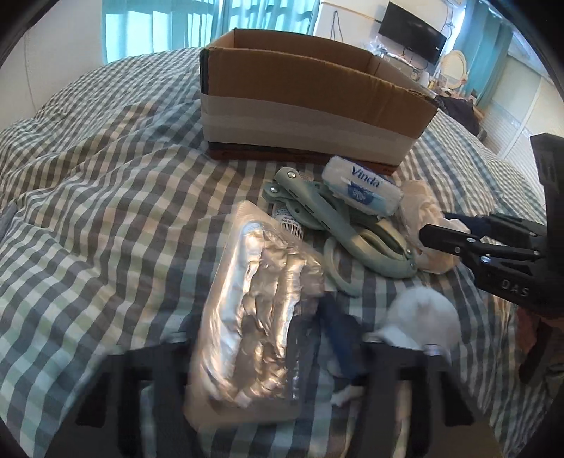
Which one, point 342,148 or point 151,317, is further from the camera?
point 342,148

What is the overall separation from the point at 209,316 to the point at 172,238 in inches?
2.91

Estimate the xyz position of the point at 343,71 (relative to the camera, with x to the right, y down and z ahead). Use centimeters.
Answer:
(5.1, -12.6, 11.7)

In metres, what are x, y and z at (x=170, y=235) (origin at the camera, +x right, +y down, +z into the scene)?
(-0.069, -0.004, 0.134)

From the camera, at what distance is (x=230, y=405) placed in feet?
0.206

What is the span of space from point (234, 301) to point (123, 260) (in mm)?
90

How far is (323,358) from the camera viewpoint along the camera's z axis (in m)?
0.098

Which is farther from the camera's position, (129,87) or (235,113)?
(129,87)

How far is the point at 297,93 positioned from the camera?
0.137 metres

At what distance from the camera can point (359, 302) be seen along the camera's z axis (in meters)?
0.121

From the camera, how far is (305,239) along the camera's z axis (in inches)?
5.65

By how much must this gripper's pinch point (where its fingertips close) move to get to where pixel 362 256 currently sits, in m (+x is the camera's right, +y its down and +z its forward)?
(0.058, -0.025, 0.004)

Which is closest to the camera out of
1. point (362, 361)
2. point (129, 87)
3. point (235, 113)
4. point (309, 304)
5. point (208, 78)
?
point (362, 361)

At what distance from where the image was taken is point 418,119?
14.7 centimetres

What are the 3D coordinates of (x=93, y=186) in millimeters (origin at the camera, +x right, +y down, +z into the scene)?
(-165, -51, 143)

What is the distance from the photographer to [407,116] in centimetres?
14.6

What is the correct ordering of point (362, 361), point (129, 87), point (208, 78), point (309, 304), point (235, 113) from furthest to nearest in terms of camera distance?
point (129, 87) → point (235, 113) → point (208, 78) → point (309, 304) → point (362, 361)

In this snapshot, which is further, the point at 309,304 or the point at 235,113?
the point at 235,113

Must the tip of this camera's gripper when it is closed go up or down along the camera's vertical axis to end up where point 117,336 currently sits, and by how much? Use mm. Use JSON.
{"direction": "down", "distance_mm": 22}

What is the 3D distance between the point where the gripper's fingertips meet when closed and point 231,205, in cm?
7.7

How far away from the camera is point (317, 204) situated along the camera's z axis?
136 millimetres

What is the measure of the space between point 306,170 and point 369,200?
0.313 ft

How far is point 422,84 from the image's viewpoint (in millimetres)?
1340

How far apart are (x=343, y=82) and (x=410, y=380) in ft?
0.615

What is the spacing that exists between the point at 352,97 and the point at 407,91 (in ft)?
0.174

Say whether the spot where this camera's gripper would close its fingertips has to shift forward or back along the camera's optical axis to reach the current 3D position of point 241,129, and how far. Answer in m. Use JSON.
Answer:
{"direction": "forward", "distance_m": 0.037}

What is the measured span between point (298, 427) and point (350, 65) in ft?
1.359
